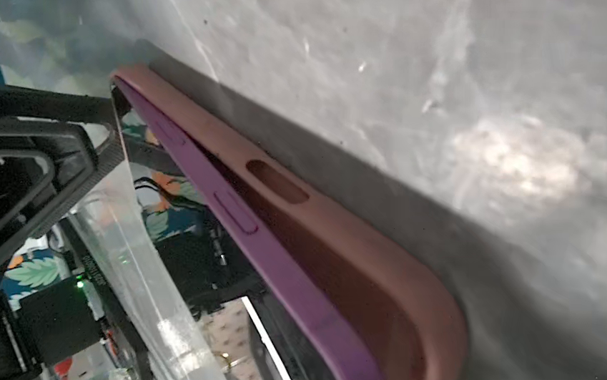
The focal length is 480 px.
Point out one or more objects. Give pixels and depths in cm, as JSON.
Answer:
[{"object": "case", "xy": [387, 275], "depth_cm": 9.0}]

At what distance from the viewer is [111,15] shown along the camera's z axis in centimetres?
18.2

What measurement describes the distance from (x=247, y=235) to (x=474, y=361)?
0.162ft

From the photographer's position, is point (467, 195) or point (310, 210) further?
point (310, 210)

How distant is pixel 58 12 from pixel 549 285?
0.254 m

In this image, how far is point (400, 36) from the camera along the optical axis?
3.15 inches

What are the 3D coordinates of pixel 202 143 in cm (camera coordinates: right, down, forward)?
(-2.6, -1.1, 12.3)

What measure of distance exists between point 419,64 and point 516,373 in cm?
5.3

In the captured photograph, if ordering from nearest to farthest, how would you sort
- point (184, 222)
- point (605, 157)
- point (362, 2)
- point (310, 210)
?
point (605, 157) < point (362, 2) < point (310, 210) < point (184, 222)

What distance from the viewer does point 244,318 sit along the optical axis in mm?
105

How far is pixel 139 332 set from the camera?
14.99 inches

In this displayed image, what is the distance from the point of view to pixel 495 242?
80 mm

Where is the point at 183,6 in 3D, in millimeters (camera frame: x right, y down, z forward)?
(-34, -48, 134)

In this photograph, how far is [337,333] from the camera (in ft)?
0.267

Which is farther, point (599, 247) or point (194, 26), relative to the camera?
point (194, 26)

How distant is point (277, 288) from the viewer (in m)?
0.089

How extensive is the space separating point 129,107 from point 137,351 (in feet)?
0.915

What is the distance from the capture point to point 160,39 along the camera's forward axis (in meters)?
0.152
